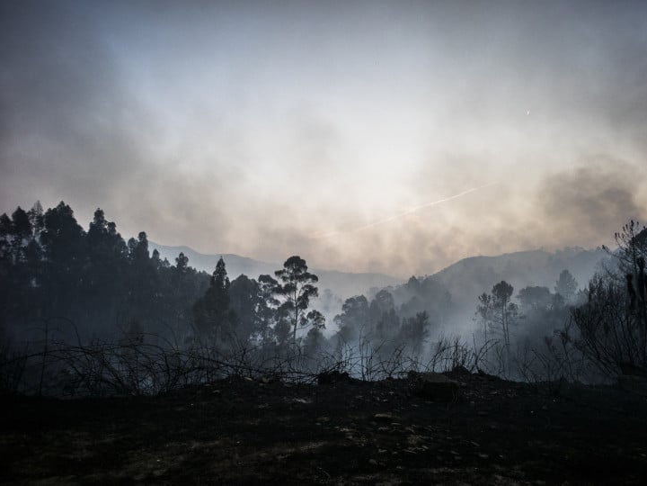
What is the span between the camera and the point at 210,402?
4845mm

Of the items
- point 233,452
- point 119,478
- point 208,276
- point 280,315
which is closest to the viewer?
point 119,478

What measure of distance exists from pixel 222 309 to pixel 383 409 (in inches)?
1453

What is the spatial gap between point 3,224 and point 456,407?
6265 centimetres

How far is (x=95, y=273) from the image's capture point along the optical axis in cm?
5122

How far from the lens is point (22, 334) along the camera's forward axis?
47720 mm

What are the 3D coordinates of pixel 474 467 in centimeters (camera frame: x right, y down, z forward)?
(138, 205, 280)

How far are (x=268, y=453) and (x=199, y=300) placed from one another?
40.4 metres

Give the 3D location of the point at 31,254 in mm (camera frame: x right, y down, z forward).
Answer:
(-39863, 1584, 49621)

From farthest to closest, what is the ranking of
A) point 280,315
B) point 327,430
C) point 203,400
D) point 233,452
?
point 280,315 → point 203,400 → point 327,430 → point 233,452

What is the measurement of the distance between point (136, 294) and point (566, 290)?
83.1 meters

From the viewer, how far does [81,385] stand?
5.98 meters

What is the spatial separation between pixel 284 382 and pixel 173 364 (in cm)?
214

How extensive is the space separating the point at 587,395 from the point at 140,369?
8327 millimetres

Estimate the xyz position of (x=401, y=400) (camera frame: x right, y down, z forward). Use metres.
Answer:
(1.35, 2.67, 5.36)

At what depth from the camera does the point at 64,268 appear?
50.2m

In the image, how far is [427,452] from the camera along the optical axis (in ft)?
10.3

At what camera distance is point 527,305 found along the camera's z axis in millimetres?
72890

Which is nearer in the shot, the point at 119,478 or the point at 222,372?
the point at 119,478

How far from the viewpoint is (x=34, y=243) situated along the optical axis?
164 ft

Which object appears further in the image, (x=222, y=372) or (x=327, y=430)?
(x=222, y=372)

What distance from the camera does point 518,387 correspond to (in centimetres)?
635

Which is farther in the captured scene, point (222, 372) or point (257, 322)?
point (257, 322)
